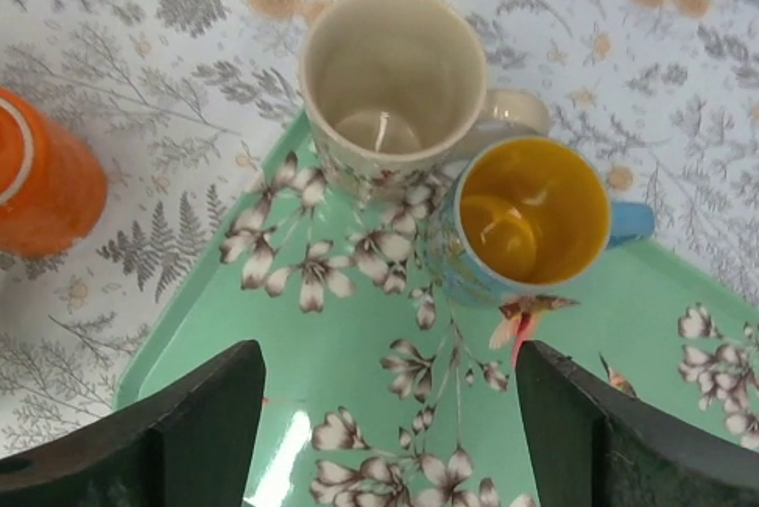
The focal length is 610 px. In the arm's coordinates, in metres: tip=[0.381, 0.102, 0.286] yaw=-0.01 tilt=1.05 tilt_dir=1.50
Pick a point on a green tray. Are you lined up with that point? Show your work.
Green tray: at (391, 482)
Where the gripper would land, going straight down: (345, 377)
Offset right in the picture ≈ 0.032 m
Offset up in the picture ≈ -0.070 m
Picture right, in the arm's axes = (cos(yaw), sin(yaw)) = (cos(-0.01), sin(-0.01)) = (1.000, -0.010)
Picture up, in the arm's axes = (-sin(yaw), cos(yaw)) = (0.010, 1.000)
Move = offset right × picture right + offset up × picture up = 0.032 × (1.000, -0.010) + (-0.070) × (0.010, 1.000) = (0.031, -0.070) m
Target = tip + move = (0.381, 0.102) + (0.031, -0.070) = (0.412, 0.032) m
Length of the move = √(0.031² + (-0.070)²) = 0.077 m
Lined up (within 0.02 m)? 0.077 ≥ 0.02, so no
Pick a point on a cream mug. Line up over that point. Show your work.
Cream mug: at (398, 100)
Where the gripper would land, going straight down: (345, 377)
Offset right in the picture ≈ 0.030 m
Offset up in the picture ≈ 0.179 m
Picture right, in the arm's axes = (cos(yaw), sin(yaw)) = (cos(-0.01), sin(-0.01)) = (1.000, -0.010)
Picture up, in the arm's axes = (-sin(yaw), cos(yaw)) = (0.010, 1.000)
Move = offset right × picture right + offset up × picture up = 0.030 × (1.000, -0.010) + 0.179 × (0.010, 1.000) = (0.032, 0.179) m
Target = tip + move = (0.381, 0.102) + (0.032, 0.179) = (0.413, 0.281) m
Length of the move = √(0.032² + 0.179²) = 0.182 m
Lined up before the move (within 0.02 m)? 0.182 ≥ 0.02, so no
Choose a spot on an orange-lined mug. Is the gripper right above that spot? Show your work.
Orange-lined mug: at (28, 180)
Where the gripper would land, going straight down: (345, 377)
Offset right in the picture ≈ -0.176 m
Offset up in the picture ≈ 0.103 m
Picture right, in the arm's axes = (cos(yaw), sin(yaw)) = (cos(-0.01), sin(-0.01)) = (1.000, -0.010)
Picture up, in the arm's axes = (-sin(yaw), cos(yaw)) = (0.010, 1.000)
Move = offset right × picture right + offset up × picture up = -0.176 × (1.000, -0.010) + 0.103 × (0.010, 1.000) = (-0.175, 0.105) m
Target = tip + move = (0.381, 0.102) + (-0.175, 0.105) = (0.206, 0.207) m
Length of the move = √((-0.175)² + 0.105²) = 0.204 m
Lined up (within 0.02 m)? 0.204 ≥ 0.02, so no
